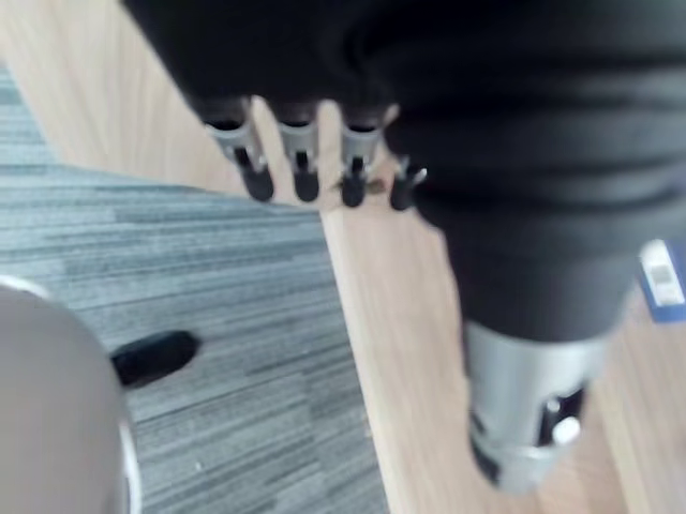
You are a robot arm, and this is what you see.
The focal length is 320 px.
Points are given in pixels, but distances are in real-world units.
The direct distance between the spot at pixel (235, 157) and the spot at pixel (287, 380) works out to 533 mm.
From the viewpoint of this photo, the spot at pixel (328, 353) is 642 mm away.
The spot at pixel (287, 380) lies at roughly 591 mm from the camera.
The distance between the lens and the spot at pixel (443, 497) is 621 mm.
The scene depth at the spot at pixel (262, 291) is 604 mm.
